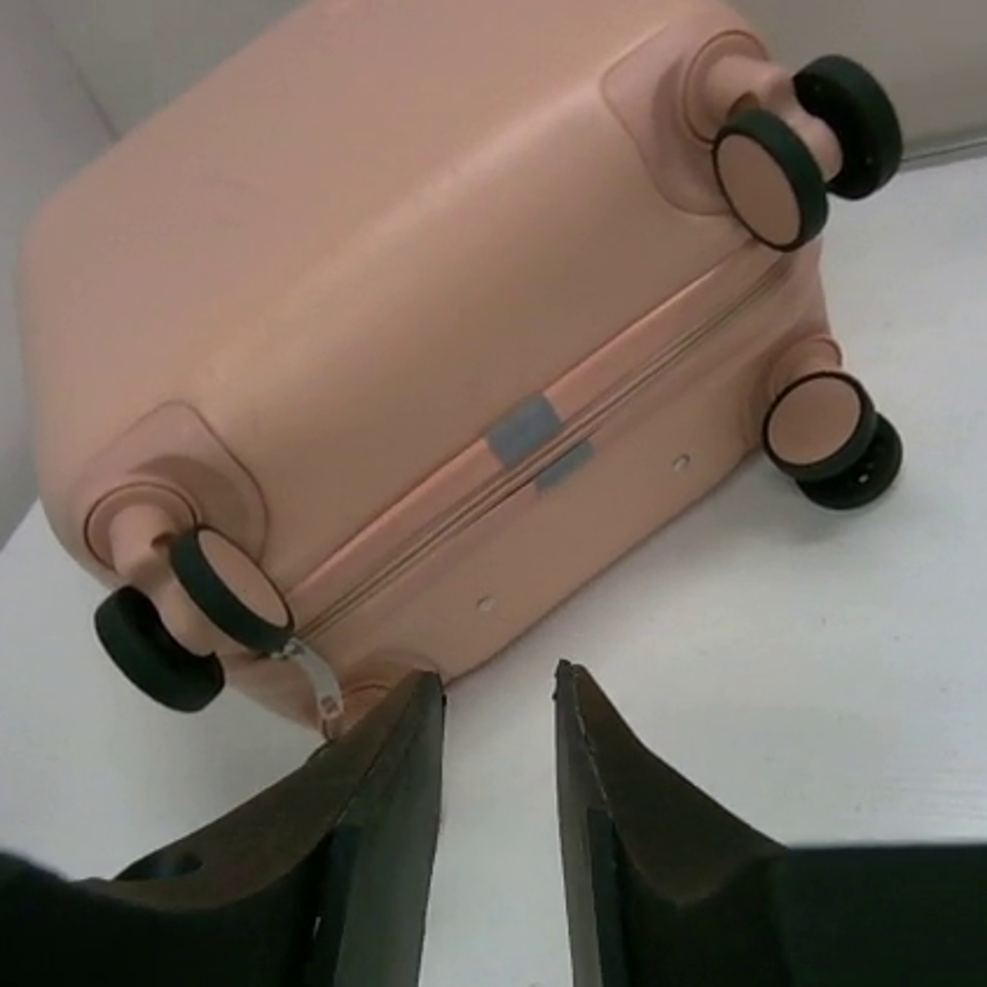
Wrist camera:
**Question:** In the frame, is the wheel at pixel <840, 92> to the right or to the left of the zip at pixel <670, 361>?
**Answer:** right

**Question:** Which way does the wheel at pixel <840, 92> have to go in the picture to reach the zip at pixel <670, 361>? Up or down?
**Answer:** down

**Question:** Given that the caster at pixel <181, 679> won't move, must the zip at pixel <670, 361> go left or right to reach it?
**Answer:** left

